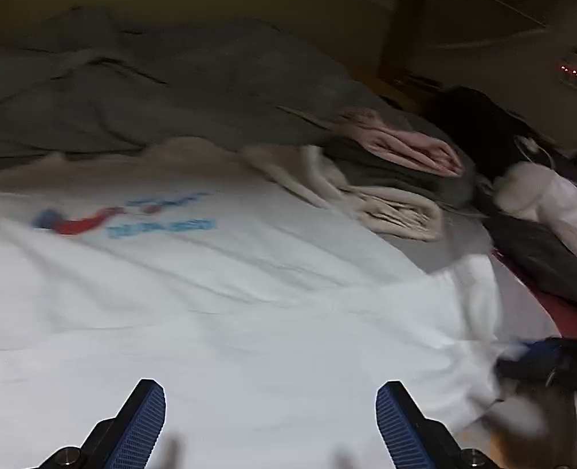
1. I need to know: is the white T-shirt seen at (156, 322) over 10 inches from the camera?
no
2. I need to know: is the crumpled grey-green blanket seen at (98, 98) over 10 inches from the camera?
yes
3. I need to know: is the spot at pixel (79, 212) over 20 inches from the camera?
no
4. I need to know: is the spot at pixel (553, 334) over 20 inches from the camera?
no
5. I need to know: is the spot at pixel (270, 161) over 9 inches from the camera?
yes
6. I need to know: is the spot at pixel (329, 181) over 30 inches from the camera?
no
